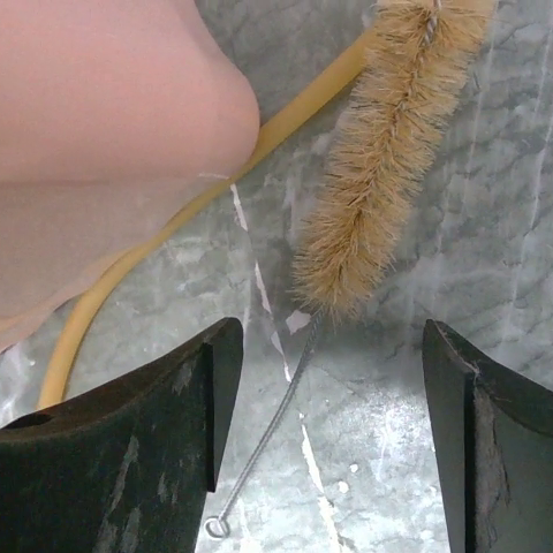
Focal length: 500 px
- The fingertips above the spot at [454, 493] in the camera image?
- yes
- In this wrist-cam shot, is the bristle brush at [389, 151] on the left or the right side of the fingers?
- right
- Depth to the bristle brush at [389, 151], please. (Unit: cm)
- roughly 14.5 centimetres
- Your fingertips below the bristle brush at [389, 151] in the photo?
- yes
